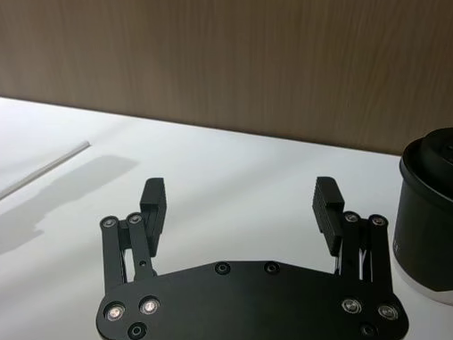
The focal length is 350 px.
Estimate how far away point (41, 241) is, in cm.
30.9
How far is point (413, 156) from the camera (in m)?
0.24
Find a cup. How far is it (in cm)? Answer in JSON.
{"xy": [452, 206], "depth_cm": 19.9}
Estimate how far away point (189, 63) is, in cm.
42.7
